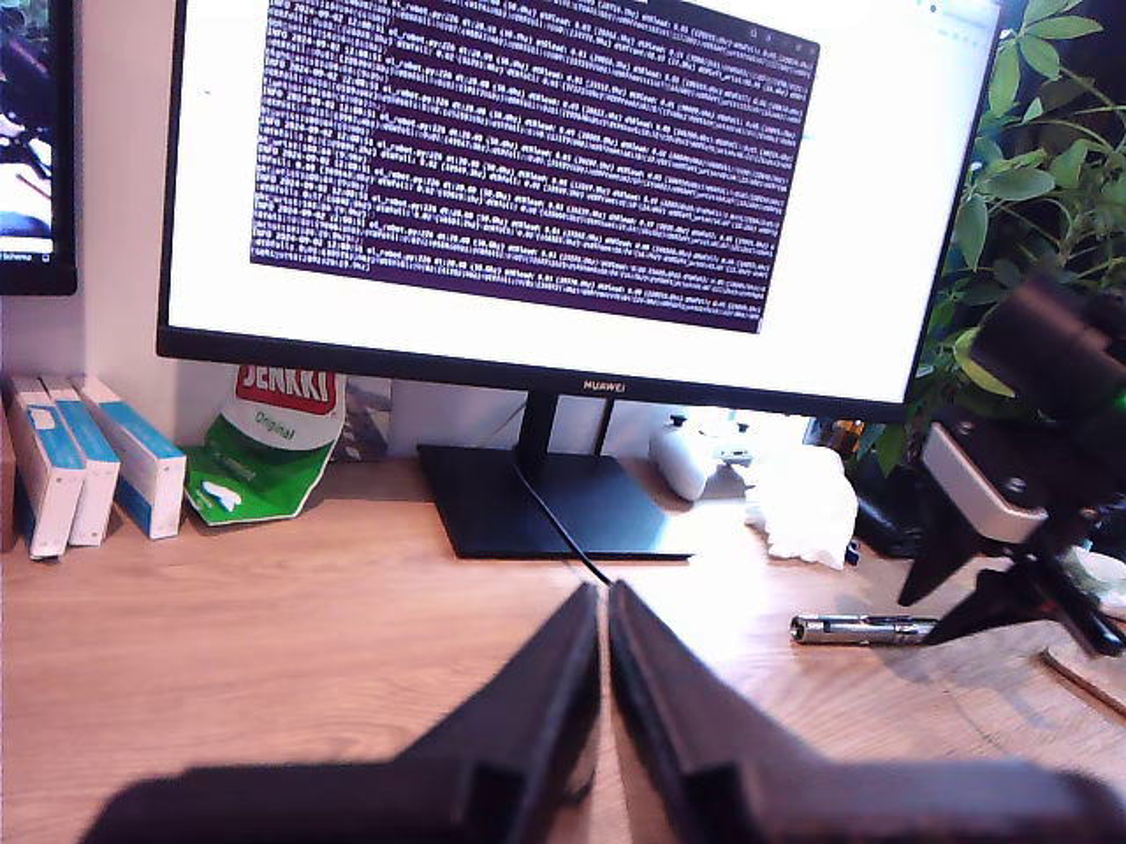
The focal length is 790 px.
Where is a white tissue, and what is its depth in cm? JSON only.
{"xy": [803, 500], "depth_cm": 66.6}
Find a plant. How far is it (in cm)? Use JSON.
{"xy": [1045, 211], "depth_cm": 77.3}
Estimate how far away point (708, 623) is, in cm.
51.7
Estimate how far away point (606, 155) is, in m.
0.51
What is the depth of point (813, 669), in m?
0.49
